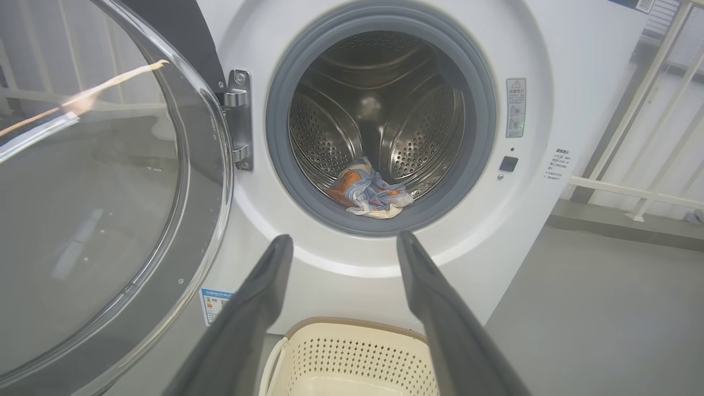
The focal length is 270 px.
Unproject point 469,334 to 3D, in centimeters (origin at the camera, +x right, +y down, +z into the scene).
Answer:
(2.6, 2.8, 6.1)

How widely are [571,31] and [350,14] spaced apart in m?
0.26

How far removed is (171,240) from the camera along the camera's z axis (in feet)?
0.91

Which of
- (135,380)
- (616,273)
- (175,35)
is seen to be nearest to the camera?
(175,35)

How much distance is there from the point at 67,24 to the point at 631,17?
0.53 m

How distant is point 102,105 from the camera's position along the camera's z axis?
181 millimetres

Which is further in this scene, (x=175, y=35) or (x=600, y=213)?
(x=600, y=213)

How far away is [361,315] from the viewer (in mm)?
531

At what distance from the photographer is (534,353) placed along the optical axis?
0.65 metres

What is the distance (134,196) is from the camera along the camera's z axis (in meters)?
0.23

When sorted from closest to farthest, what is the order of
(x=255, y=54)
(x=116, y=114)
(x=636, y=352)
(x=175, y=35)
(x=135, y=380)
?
1. (x=116, y=114)
2. (x=175, y=35)
3. (x=255, y=54)
4. (x=135, y=380)
5. (x=636, y=352)

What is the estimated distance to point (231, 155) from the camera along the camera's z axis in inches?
9.15

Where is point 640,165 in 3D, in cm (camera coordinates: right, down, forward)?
(136.1, -22.5, 121.4)

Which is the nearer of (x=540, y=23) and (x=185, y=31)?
(x=185, y=31)

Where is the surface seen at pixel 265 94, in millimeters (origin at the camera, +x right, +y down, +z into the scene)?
(-116, -158, 356)

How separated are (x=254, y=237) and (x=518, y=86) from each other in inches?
17.32

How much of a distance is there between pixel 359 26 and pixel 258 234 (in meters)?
0.33

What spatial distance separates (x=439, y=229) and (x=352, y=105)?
16.00 inches

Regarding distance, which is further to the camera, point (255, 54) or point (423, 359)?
point (423, 359)

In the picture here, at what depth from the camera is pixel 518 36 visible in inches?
12.37

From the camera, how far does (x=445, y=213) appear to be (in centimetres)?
44.0

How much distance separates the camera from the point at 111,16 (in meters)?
0.16

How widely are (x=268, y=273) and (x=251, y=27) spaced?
349 millimetres
